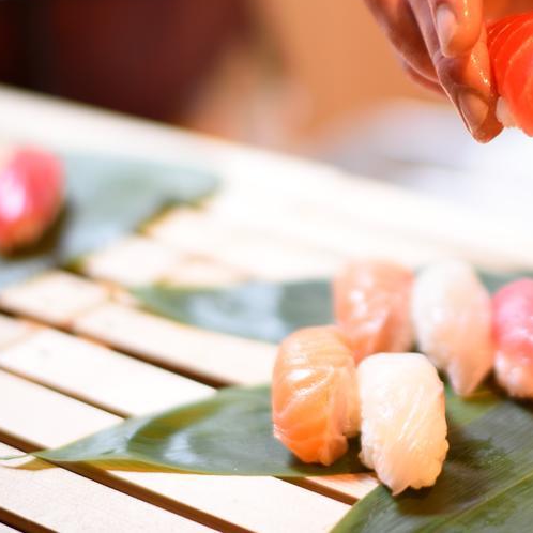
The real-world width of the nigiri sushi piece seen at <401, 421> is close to 0.03 meters.
